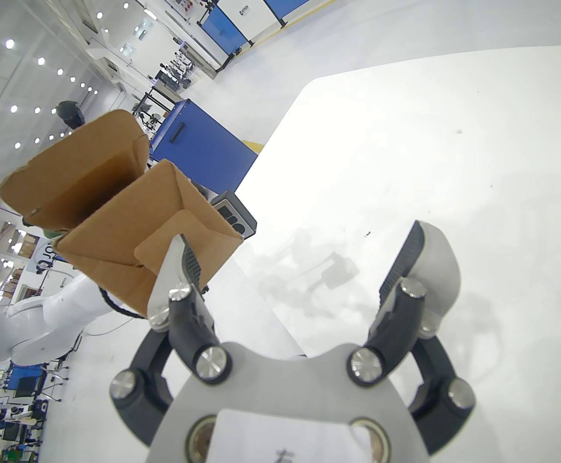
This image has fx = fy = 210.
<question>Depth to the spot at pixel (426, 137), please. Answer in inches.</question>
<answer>Maybe 13.5 in.</answer>
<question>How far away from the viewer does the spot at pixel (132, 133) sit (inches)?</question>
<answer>I'd estimate 4.9 in.</answer>
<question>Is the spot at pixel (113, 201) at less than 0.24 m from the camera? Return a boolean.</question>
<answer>true</answer>
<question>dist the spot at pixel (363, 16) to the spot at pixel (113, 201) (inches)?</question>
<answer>Approximately 117.4 in.</answer>
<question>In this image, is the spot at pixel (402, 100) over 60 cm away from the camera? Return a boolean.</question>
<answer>false</answer>
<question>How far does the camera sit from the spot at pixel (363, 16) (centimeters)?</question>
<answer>I'd say 206.7 cm.</answer>
